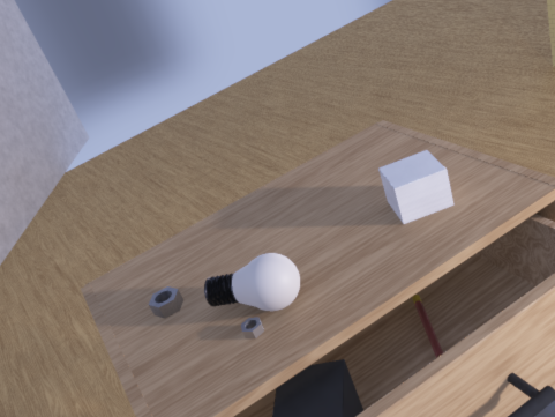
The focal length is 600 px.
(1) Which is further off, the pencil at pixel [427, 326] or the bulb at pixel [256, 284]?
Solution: The pencil.
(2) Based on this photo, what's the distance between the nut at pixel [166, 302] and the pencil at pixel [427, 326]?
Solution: 25.2 cm.
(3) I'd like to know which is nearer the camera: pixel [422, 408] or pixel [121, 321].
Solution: Pixel [422, 408].
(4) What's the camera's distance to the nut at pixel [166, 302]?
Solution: 54.3 cm.
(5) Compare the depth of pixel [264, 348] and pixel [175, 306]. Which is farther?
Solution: Pixel [175, 306].
